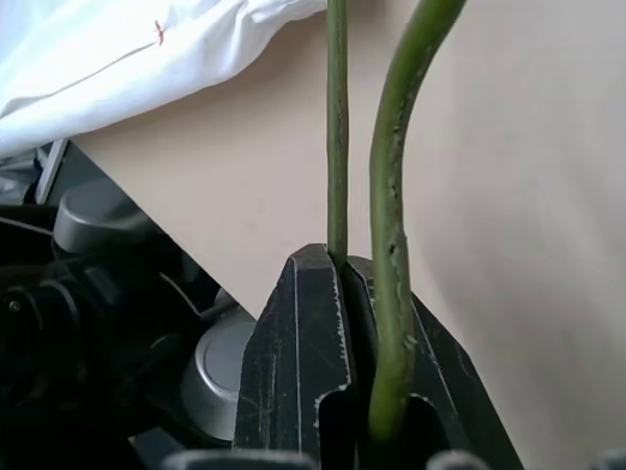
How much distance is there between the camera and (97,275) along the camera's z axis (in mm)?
353

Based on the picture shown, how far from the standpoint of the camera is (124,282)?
354mm

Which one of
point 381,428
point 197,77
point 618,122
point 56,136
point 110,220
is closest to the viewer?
point 381,428

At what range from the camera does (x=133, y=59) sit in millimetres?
197

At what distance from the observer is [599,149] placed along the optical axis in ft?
0.392

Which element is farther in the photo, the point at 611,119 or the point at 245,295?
the point at 245,295

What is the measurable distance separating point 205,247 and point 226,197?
0.90 inches

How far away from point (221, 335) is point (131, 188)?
0.158m

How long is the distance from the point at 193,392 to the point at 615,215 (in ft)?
0.928

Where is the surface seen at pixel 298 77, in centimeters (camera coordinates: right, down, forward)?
(-0.5, -5.5, 16.5)

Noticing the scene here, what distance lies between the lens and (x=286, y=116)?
16.8 cm

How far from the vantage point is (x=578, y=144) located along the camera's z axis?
122 millimetres

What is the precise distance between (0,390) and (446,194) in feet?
0.927

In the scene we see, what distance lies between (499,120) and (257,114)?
8.6 centimetres

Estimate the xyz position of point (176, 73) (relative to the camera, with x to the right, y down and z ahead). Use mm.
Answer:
(-51, -60, 175)

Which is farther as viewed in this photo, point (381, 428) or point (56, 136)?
point (56, 136)

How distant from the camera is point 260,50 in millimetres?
159

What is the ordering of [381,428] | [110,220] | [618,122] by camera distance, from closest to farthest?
[381,428] → [618,122] → [110,220]

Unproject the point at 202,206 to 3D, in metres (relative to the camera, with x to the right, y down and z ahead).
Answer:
(-0.045, -0.012, 0.193)

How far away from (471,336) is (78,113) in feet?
0.635

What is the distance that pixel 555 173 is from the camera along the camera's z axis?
0.124m

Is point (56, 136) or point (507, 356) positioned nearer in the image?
point (507, 356)

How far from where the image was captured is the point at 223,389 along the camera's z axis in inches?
12.43
